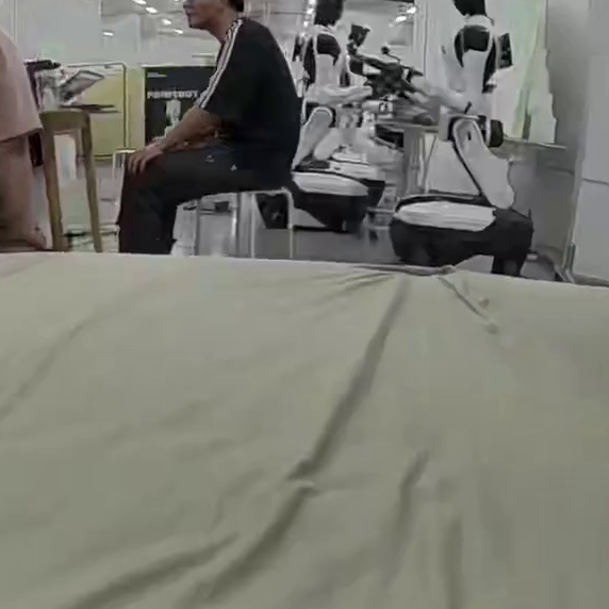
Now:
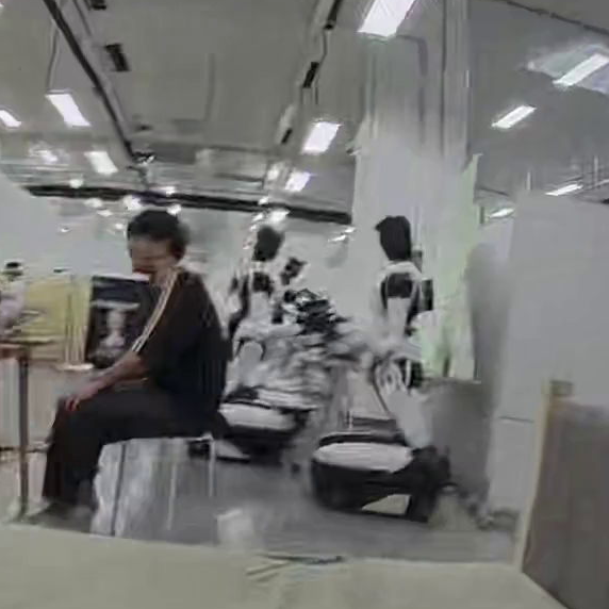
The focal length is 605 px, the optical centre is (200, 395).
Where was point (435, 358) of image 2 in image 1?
[515, 119]
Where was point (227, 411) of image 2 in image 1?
[299, 178]
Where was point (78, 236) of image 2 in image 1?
[124, 37]
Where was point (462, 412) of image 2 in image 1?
[543, 178]
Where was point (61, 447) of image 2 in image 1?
[132, 221]
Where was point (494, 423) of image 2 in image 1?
[579, 185]
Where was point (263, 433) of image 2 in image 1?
[338, 201]
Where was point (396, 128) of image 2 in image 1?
out of view
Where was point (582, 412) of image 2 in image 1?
out of view
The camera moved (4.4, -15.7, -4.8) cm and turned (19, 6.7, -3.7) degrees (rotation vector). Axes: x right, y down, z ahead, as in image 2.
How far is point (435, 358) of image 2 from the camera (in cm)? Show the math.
Match in image 1: (515, 119)
Lens distortion: too large to triangulate
Depth by eye ≈ 340.8 cm
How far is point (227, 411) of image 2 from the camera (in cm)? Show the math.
Match in image 1: (299, 178)
Lens distortion: too large to triangulate
Depth by eye ≈ 389.8 cm
